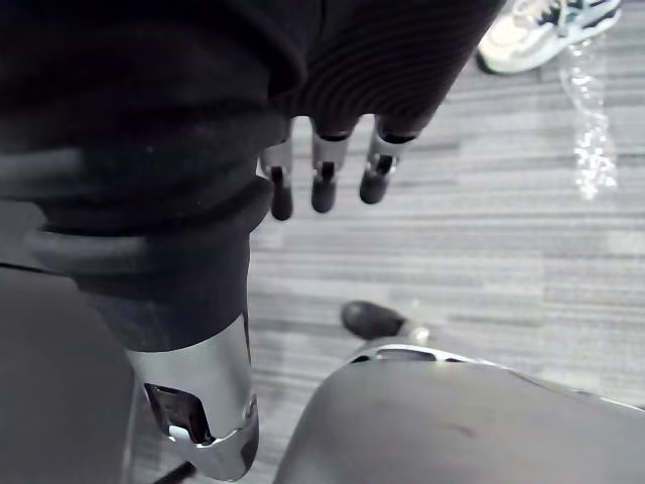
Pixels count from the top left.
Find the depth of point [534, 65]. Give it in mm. 549
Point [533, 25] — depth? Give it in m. 0.521
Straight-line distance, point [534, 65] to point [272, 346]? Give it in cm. 71.4
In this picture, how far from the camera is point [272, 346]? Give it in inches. 23.5
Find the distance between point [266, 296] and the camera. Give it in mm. 616
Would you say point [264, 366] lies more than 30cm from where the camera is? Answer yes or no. Yes
